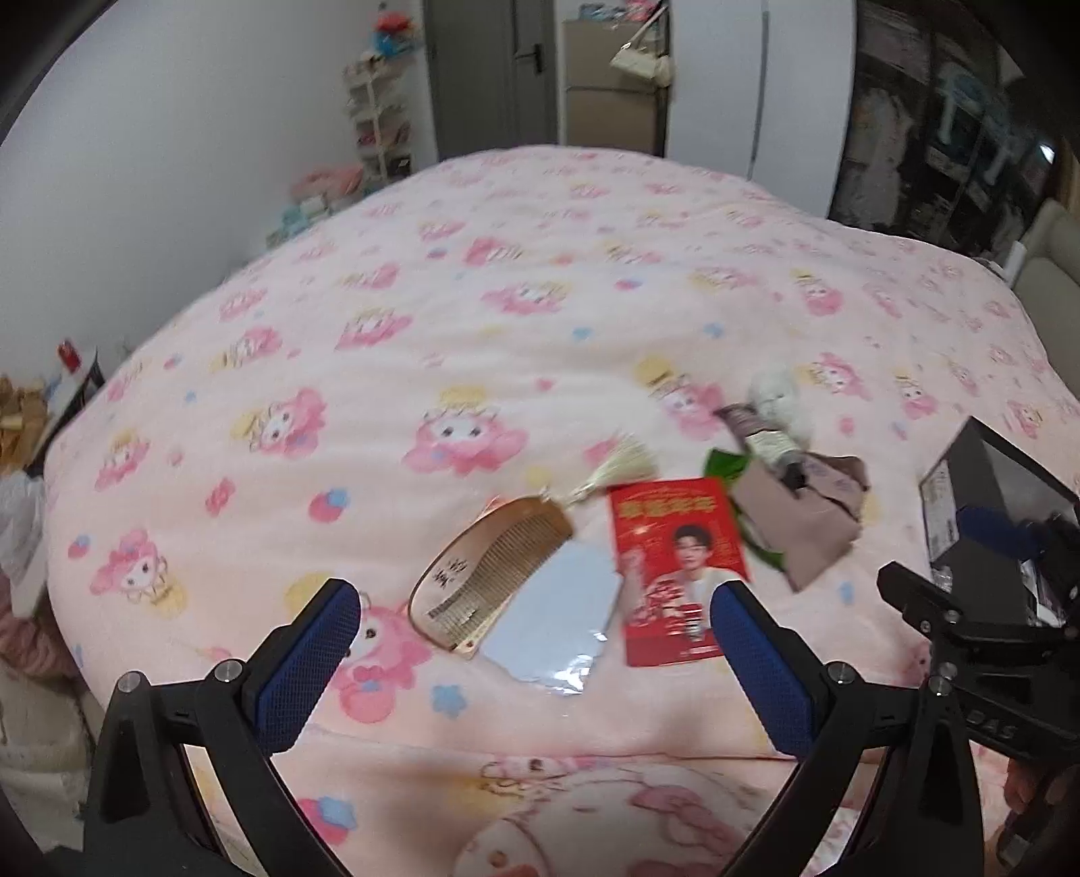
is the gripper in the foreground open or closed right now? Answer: The gripper is open, with its two blue pads spread wide apart.
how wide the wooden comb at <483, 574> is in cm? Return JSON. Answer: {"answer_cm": 5.3}
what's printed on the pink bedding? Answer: Pink-haired cartoon characters
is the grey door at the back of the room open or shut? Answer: The grey door is shut.
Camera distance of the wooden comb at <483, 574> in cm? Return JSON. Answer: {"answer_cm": 25.1}
